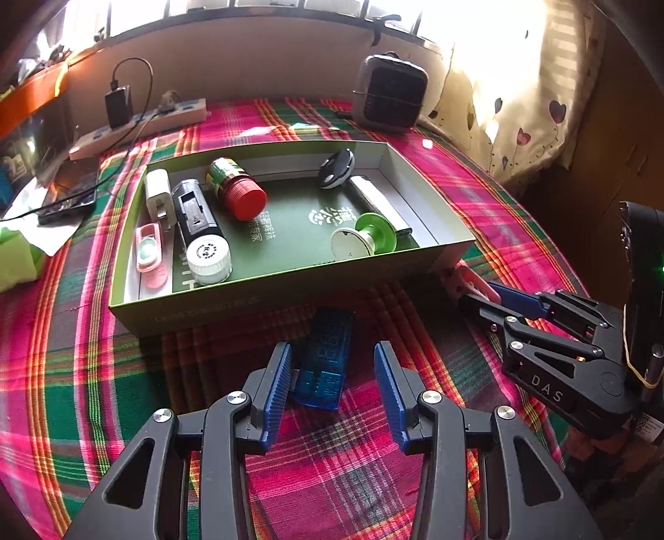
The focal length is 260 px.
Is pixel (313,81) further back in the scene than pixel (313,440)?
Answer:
Yes.
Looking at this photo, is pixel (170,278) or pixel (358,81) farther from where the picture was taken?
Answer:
pixel (358,81)
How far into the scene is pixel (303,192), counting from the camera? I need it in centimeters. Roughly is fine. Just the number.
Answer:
22
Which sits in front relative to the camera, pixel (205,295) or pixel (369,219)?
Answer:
pixel (205,295)
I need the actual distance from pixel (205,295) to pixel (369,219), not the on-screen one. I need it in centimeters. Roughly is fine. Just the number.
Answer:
11
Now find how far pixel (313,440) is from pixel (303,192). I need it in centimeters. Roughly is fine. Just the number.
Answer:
19
